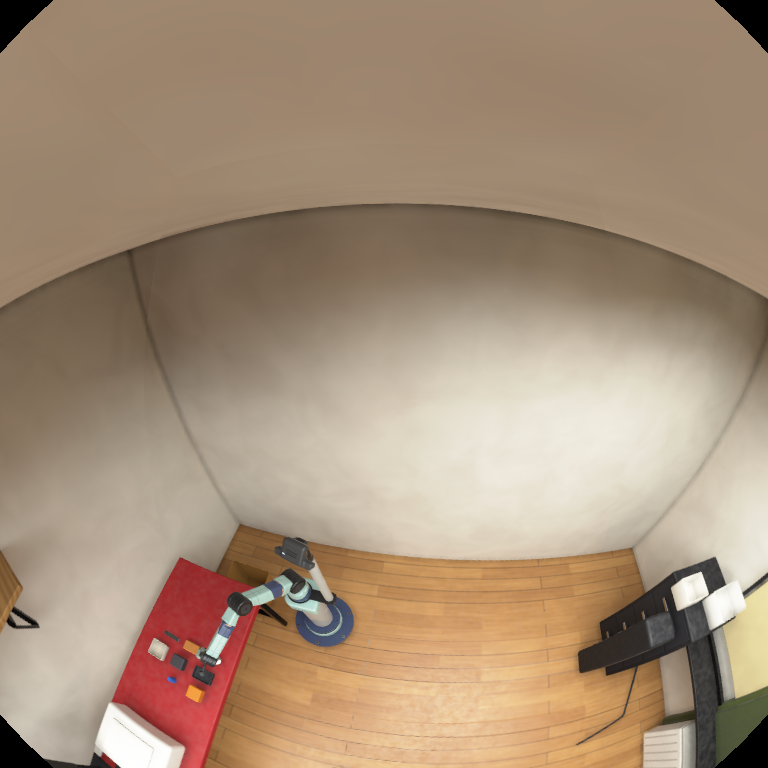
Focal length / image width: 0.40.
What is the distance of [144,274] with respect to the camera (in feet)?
4.442

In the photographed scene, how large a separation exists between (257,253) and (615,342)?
176.2cm

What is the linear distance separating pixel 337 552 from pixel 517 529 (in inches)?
63.39

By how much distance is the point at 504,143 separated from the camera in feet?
0.284

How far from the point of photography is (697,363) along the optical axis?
3.650 ft

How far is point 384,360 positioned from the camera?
4.744ft

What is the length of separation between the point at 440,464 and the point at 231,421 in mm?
1381

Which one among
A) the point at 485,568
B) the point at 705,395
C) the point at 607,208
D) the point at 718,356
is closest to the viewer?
the point at 607,208

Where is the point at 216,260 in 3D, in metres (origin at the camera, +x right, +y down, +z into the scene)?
(-0.832, -0.613, 1.274)

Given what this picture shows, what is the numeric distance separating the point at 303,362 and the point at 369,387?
362mm

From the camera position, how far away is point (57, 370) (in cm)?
90.3

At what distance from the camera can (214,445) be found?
2.045m

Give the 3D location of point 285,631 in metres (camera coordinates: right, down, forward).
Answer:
(-0.803, 2.017, 1.823)

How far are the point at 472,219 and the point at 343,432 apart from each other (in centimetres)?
129.4

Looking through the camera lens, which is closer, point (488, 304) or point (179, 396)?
point (488, 304)

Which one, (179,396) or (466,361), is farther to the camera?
(179,396)

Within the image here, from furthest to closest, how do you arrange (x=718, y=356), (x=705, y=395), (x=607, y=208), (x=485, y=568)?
(x=485, y=568), (x=705, y=395), (x=718, y=356), (x=607, y=208)

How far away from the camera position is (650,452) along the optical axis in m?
1.492

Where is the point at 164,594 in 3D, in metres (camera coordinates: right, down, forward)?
(-1.495, 1.434, 1.343)

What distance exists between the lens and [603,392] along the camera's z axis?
4.390 ft

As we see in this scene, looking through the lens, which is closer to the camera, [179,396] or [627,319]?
[627,319]

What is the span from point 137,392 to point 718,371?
3.720 meters

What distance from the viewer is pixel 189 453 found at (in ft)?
6.676
